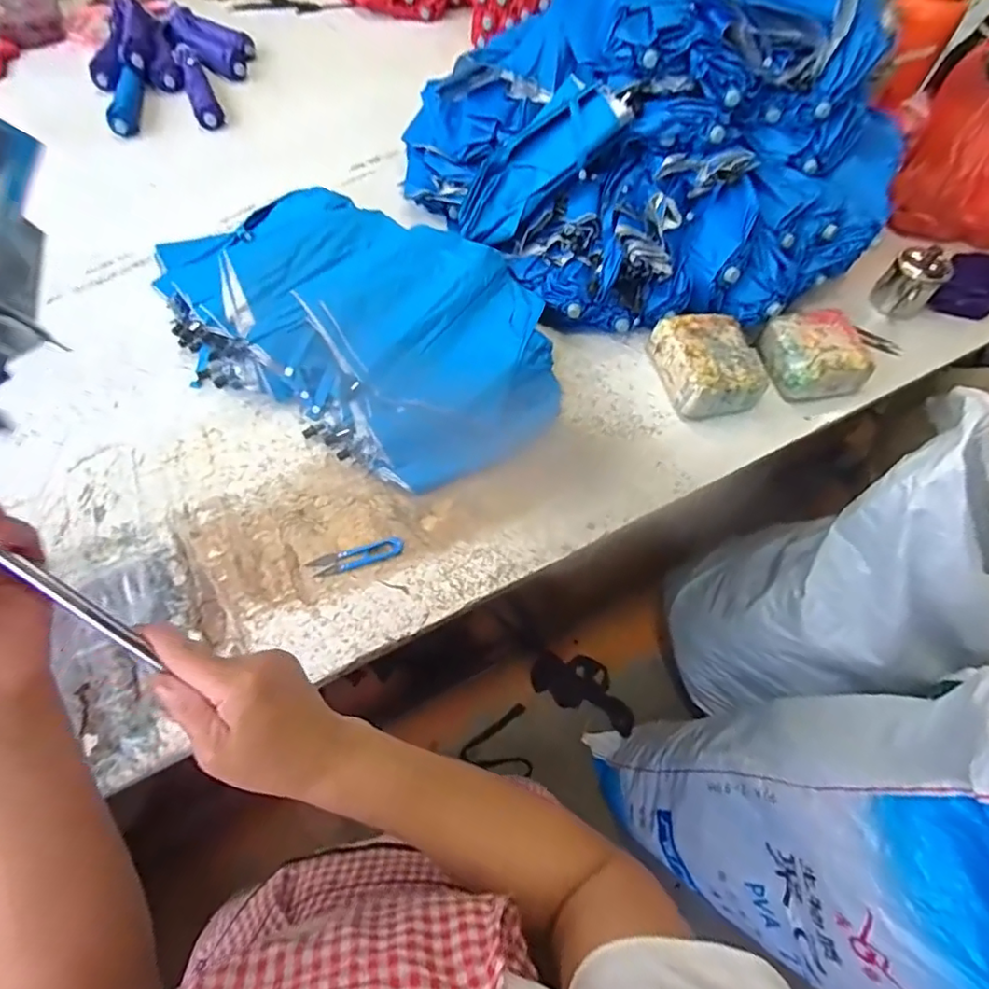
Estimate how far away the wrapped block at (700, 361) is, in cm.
81.4
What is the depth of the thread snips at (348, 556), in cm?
68.0
